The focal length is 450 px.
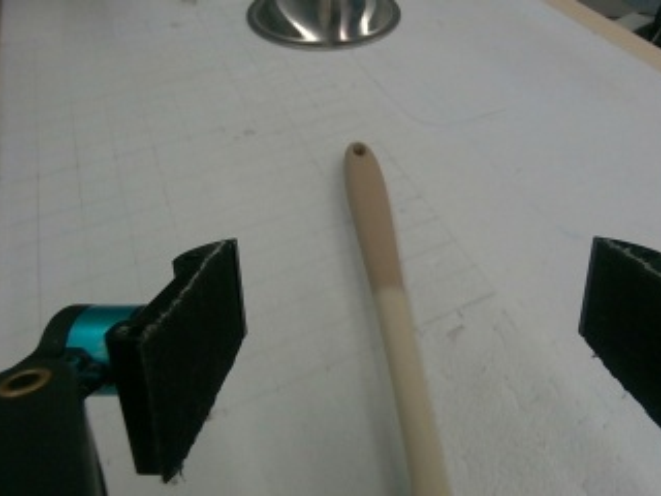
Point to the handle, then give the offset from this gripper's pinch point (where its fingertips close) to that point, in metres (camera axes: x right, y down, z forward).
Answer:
[383,249], offset (0.011, -0.006, 0.126)

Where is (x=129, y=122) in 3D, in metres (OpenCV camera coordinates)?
(-0.143, -0.089, 0.331)

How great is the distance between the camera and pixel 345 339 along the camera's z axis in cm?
21.5

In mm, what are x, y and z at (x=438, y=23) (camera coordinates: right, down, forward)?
(104, -213, 418)

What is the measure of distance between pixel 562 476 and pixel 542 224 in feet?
0.452

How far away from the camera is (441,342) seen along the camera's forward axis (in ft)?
0.694

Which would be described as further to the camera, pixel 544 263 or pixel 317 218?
pixel 317 218

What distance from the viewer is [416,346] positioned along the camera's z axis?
0.681ft

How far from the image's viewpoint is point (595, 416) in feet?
0.607

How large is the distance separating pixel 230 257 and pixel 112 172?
0.238 meters

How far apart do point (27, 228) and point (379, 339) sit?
211 mm

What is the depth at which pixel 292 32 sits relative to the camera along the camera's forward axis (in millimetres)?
405

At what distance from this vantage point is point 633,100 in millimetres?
331

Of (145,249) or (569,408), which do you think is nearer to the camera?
(569,408)

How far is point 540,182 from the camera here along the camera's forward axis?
0.907 ft

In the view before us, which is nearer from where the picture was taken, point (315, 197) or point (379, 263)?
point (379, 263)

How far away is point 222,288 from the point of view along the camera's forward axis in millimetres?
91

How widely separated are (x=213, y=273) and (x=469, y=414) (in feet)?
0.481
